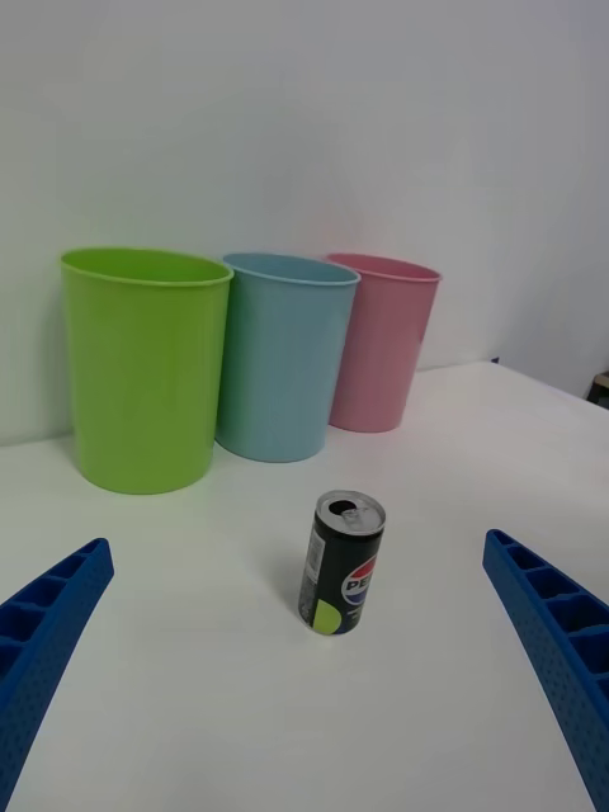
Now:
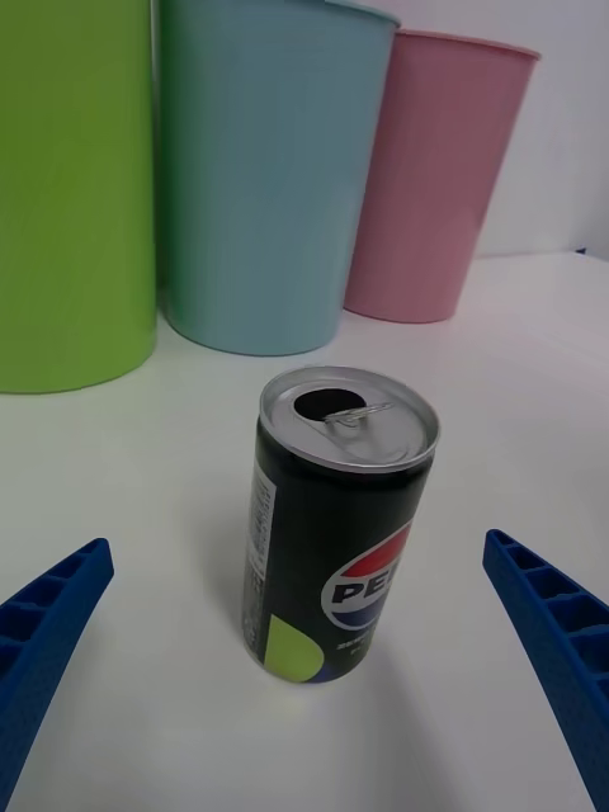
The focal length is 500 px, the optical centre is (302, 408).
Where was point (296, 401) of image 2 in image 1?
[329, 506]
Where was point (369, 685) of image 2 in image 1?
[361, 635]
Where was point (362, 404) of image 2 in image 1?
[355, 507]
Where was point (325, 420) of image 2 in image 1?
[341, 514]
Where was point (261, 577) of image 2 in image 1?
[315, 582]
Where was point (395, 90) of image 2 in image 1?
[357, 300]
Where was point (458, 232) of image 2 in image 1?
[400, 376]
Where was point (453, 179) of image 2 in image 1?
[394, 348]
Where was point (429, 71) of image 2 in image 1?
[377, 292]
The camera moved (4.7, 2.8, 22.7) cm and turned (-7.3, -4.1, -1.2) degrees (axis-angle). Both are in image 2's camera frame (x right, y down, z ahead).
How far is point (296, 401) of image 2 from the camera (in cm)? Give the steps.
Match in image 1: (329, 506)
Lens distortion: small
With the camera's turn undone = (329, 506) rotated by (7.3, 4.1, 1.2) degrees = (363, 442)
Shift in x = 363 − 296 = 67 px
Pixels from centre = 363 − 302 = 61 px
Depth = (focal length × move right − pixels from centre × move ahead) / shift = (500 × 4.7 − 61 × 22.7) / 67 = (2350 − 1384.7) / 67 = 965.3 / 67 = 14.4 cm
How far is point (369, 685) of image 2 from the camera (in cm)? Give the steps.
Match in image 1: (361, 635)
Lens distortion: small
With the camera's turn undone = (361, 635) rotated by (7.3, 4.1, 1.2) degrees = (390, 565)
Shift in y = 565 − 685 = -120 px
Pixels from centre = 565 − 408 = 157 px
Depth = (focal length × move down − pixels from centre × move ahead) / shift = (500 × 2.8 − 157 × 22.7) / (-120) = (1400 − 3563.9) / (-120) = -2163.9 / (-120) = 18.0 cm
